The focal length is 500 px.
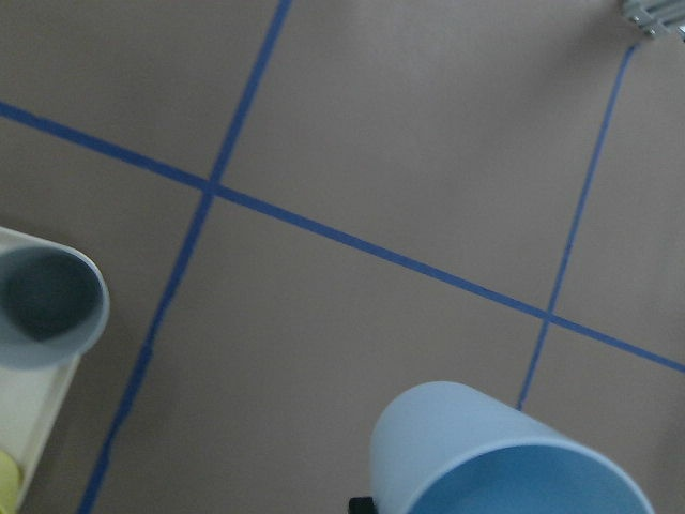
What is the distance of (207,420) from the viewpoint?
417 millimetres

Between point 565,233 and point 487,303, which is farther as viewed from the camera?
point 565,233

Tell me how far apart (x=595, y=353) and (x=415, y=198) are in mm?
313

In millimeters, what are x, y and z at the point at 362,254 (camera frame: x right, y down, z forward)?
(18, -5, 467)

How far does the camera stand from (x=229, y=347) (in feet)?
1.381

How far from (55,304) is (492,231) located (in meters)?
0.409

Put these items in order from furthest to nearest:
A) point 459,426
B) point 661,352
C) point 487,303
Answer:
point 661,352
point 487,303
point 459,426

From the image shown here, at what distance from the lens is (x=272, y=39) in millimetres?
422

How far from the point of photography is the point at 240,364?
42.6 cm

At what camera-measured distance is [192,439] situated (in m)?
0.413

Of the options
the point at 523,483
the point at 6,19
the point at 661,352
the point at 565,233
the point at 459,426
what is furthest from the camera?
the point at 661,352

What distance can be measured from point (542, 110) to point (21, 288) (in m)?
0.521

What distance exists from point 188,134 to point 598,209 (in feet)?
1.541

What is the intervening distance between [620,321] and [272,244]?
17.91 inches

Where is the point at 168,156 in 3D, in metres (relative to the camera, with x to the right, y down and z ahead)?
(-0.138, -0.081, 0.393)

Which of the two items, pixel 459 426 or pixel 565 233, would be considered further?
pixel 565 233

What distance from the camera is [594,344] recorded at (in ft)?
1.969

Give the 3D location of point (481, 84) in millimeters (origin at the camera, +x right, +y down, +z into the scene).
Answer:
(142, -181, 511)

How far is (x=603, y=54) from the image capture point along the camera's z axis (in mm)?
579

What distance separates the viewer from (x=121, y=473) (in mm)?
391

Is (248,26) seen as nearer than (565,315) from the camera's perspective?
Yes

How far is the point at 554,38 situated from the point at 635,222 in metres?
0.247

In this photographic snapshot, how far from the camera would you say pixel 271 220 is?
0.430 meters
